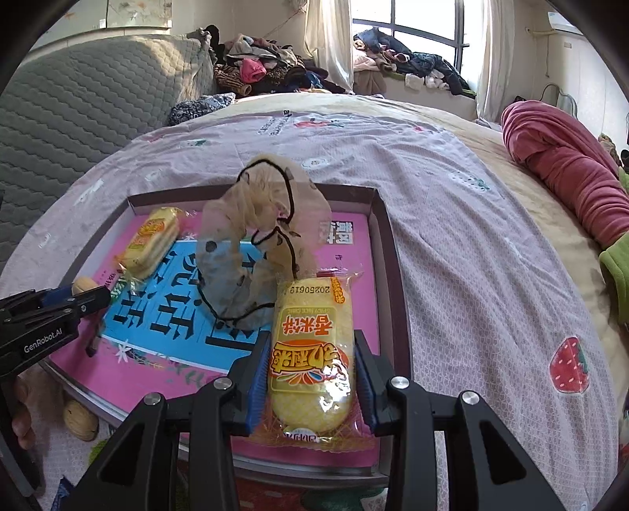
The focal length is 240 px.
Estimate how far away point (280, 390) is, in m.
0.089
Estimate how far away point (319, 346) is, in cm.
10.0
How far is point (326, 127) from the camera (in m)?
0.441
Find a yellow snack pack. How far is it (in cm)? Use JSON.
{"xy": [311, 368], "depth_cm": 9.3}
